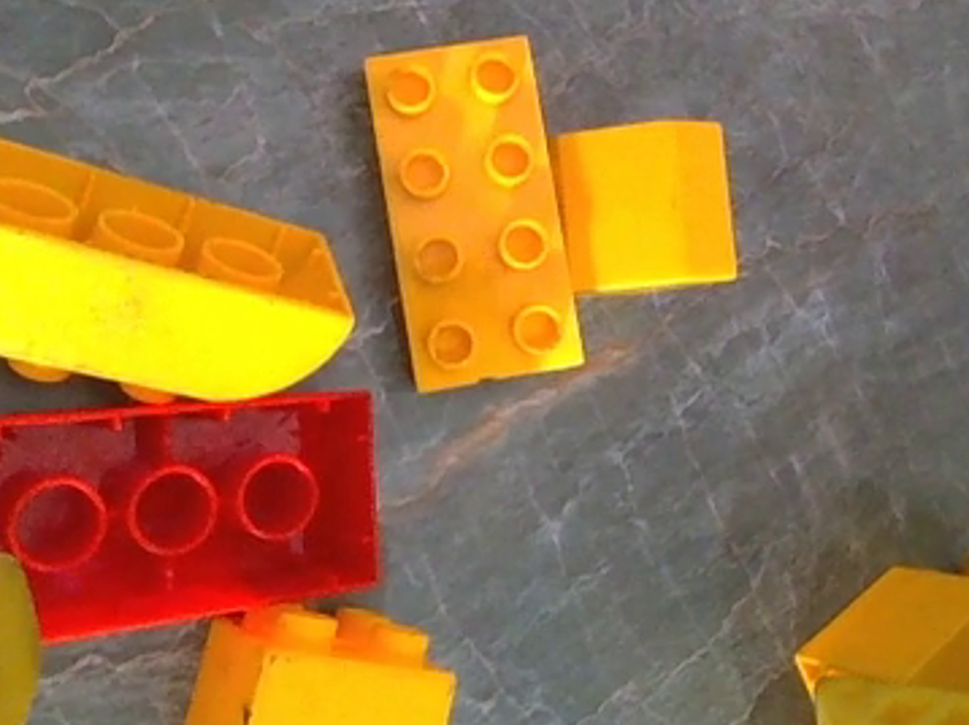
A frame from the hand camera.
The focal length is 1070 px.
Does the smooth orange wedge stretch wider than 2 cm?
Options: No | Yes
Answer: Yes
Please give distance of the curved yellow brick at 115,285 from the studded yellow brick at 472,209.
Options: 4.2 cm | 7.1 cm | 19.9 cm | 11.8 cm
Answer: 7.1 cm
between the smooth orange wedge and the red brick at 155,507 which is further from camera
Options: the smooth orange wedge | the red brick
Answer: the smooth orange wedge
